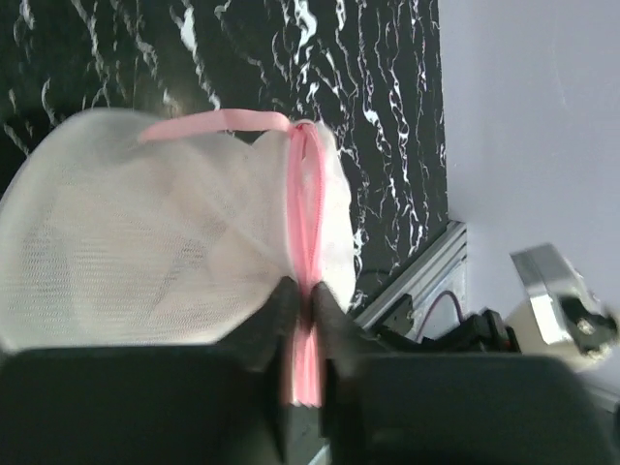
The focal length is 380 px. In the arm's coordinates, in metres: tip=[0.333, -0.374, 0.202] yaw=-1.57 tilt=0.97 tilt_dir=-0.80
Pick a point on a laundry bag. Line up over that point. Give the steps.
Laundry bag: at (151, 230)
Going straight down, the gripper lands at: (123, 216)
Error right in the picture ≈ -0.012 m, ignoring height (the point only appears right of the landing spot because of the viewpoint)
Error up in the picture ≈ 0.005 m, ignoring height (the point only appears below the landing spot because of the viewpoint)
Picture right, in the arm's axes = (cos(yaw), sin(yaw)) = (cos(-1.57), sin(-1.57)) = (0.001, -1.000)
Picture up, in the arm's axes = (-sin(yaw), cos(yaw)) = (1.000, 0.001)
Move = error right × picture right + error up × picture up = -0.012 × (0.001, -1.000) + 0.005 × (1.000, 0.001) = (0.005, 0.012) m
Goal = tip + move = (0.333, -0.374) + (0.005, 0.012) = (0.338, -0.362) m
Length of the move = √(0.005² + 0.012²) = 0.013 m
Lined up to begin with (within 0.02 m)? 0.013 < 0.02, so yes
